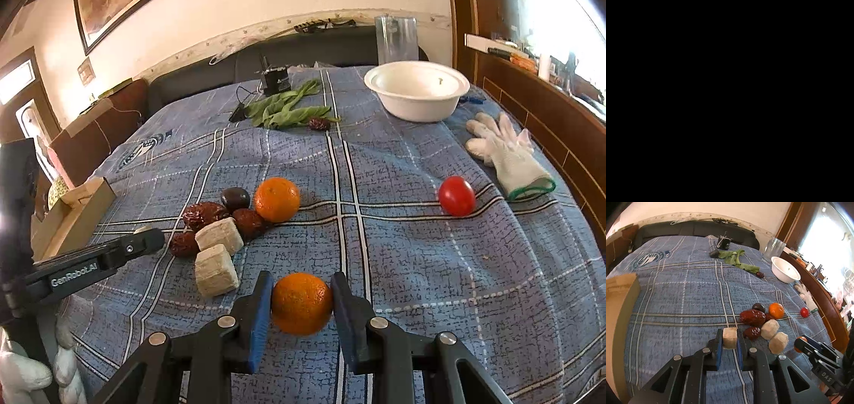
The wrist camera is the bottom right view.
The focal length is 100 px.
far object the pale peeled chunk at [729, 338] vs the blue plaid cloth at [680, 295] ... blue plaid cloth
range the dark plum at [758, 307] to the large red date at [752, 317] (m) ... 0.034
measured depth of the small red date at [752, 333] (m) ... 0.133
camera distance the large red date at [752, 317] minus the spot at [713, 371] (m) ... 0.078
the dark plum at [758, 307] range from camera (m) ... 0.167
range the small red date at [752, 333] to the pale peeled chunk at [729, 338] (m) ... 0.045
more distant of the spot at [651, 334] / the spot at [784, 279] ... spot at [784, 279]
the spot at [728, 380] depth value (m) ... 0.092
